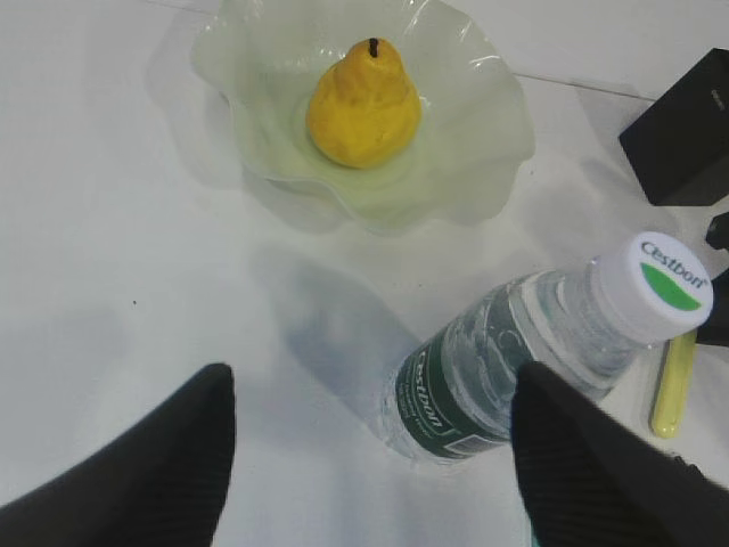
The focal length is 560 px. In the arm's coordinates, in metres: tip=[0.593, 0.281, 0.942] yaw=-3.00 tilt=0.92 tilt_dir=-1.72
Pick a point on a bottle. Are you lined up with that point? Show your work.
Bottle: pixel (583, 321)
Going straight down, the gripper lands at: (235, 491)
Error right in the picture ≈ 0.083 m
Error up in the picture ≈ 0.041 m
Picture right, in the arm's axes = (cos(yaw), sin(yaw)) = (cos(-3.00), sin(-3.00)) = (-0.990, -0.141)
Picture up, in the arm's axes = (-sin(yaw), cos(yaw)) = (0.141, -0.990)
Move = error right × picture right + error up × picture up = 0.083 × (-0.990, -0.141) + 0.041 × (0.141, -0.990) = (-0.076, -0.052) m
Target = tip + move = (0.593, 0.281) + (-0.076, -0.052) = (0.517, 0.229) m
Length of the move = √((-0.076)² + (-0.052)²) = 0.092 m
Lined up (within 0.02 m)? 0.092 ≥ 0.02, so no
